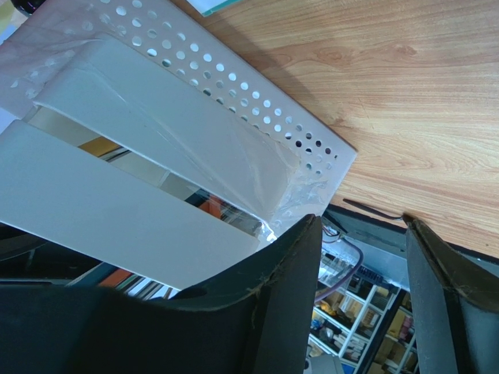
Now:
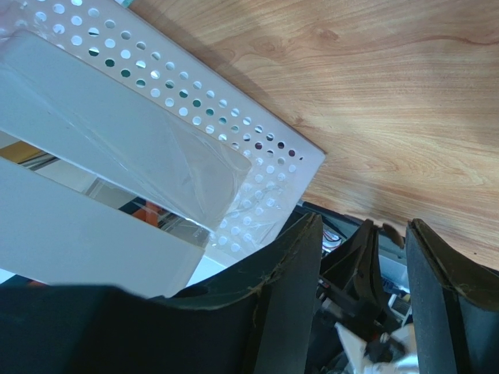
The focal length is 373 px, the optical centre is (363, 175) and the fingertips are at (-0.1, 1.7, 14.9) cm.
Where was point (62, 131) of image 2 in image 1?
[140, 129]
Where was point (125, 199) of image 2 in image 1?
[190, 191]
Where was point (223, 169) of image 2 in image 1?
[277, 166]
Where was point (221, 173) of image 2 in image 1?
[275, 170]
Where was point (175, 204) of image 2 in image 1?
[236, 197]
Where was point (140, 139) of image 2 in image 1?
[205, 136]
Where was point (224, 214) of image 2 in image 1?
[276, 208]
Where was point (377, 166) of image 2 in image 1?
[410, 164]
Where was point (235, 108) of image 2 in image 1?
[278, 108]
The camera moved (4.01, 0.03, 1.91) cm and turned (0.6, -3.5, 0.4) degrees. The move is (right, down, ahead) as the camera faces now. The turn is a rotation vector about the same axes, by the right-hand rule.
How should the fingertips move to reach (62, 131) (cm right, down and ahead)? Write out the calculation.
Match in image 1: (140, 129)
Lens distortion: small
Without the rotation = (140, 129) rotated by (-0.6, 3.5, -0.4) degrees = (170, 136)
Parallax in x = 170 - 62 = 108 px
Pixels from centre = 170 - 363 = -193 px
Depth = (focal length · move right - pixels from centre · move ahead) / parallax = (373 · 4.01 - (-193) · 1.91) / 108 = (1495.73 - (-368.63)) / 108 = 1864.36 / 108 = 17.3 cm
Right of the camera ≈ -14.2 cm
Down from the camera ≈ -2.1 cm
From the fingertips = (right, down, depth) - fingertips = (-14.2, -2.1, 17.3) - (-0.1, 1.7, 14.9) = (-14.1, -3.8, 2.4) cm
Between the fingers? no
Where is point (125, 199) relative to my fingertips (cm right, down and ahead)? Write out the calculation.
Match in image 1: (190, 191)
Lens distortion: small
Without the rotation = (190, 191) rotated by (-0.6, 3.5, -0.4) degrees = (217, 196)
Parallax in x = 217 - 125 = 92 px
Pixels from centre = 217 - 363 = -146 px
Depth = (focal length · move right - pixels from centre · move ahead) / parallax = (373 · 4.01 - (-146) · 1.91) / 92 = (1495.73 - (-278.86)) / 92 = 1774.59 / 92 = 19.3 cm
Right of the camera ≈ -12.5 cm
Down from the camera ≈ 1.2 cm
From the fingertips = (right, down, depth) - fingertips = (-12.5, 1.2, 19.3) - (-0.1, 1.7, 14.9) = (-12.4, -0.5, 4.4) cm
Between the fingers? no
